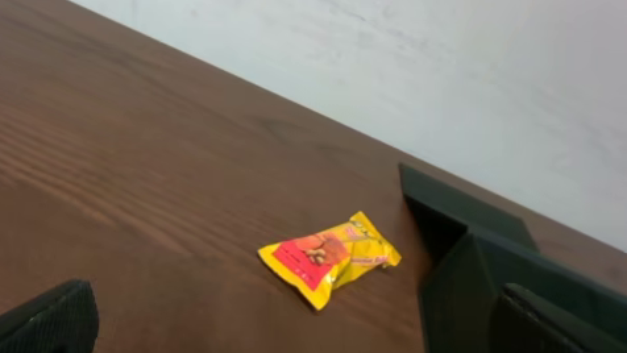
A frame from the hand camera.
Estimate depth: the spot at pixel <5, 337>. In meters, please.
0.066 meters

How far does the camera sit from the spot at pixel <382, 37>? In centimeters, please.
58.9 centimeters

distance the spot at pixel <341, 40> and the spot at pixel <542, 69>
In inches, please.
11.0 inches

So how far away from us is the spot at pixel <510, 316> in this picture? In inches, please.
3.6 inches

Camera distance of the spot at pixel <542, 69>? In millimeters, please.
597 millimeters

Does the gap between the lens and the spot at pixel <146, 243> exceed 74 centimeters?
no

